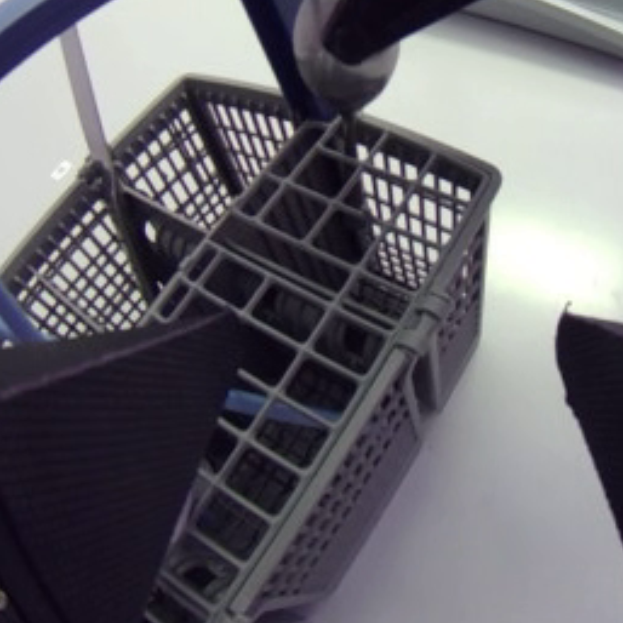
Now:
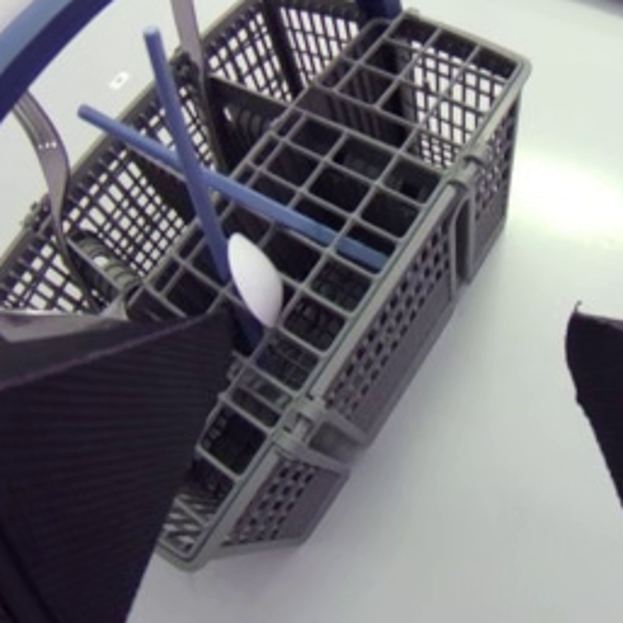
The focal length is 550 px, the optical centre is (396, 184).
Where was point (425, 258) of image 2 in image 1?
[378, 419]
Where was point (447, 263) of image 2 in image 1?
[406, 413]
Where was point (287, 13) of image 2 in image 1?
[215, 109]
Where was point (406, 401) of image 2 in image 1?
[372, 546]
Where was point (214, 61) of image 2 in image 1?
[132, 170]
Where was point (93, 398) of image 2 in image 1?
on the gripper
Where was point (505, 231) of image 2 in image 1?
[480, 345]
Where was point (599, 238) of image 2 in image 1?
hidden
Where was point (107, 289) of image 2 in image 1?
hidden
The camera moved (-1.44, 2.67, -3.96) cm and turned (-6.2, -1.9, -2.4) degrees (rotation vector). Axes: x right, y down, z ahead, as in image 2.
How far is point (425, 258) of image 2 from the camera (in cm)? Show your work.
Same point in image 1: (378, 419)
Lens distortion: too large to triangulate
Depth ≈ 19.7 cm
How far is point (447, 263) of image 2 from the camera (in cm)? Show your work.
Same point in image 1: (406, 413)
Lens distortion: too large to triangulate
Depth ≈ 22.3 cm
